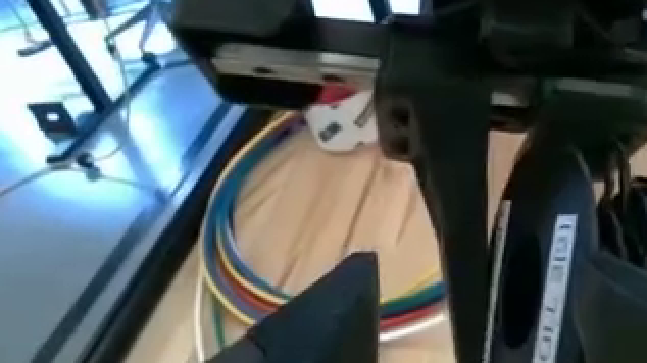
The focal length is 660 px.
camera to point (x=80, y=29) longer than camera to point (x=203, y=105)? Return a boolean. true
Camera-to-point (x=445, y=121) range? approx. 0.17 meters
What is the depth value of point (x=188, y=284)? approx. 0.54 meters
Between point (x=188, y=284) and point (x=445, y=121), what's the distance? approx. 0.41 meters
I'd like to know the distance between point (x=80, y=29) and point (x=96, y=296). approx. 1.84 meters
Point (x=31, y=60) farther than point (x=119, y=153) by? approx. 1.22 meters
Please tell me the depth of point (x=96, y=296) as seen from the camera. approx. 1.99 meters
Measure the straight-line distance from point (x=31, y=60) to point (x=203, y=105). approx. 1.65 meters
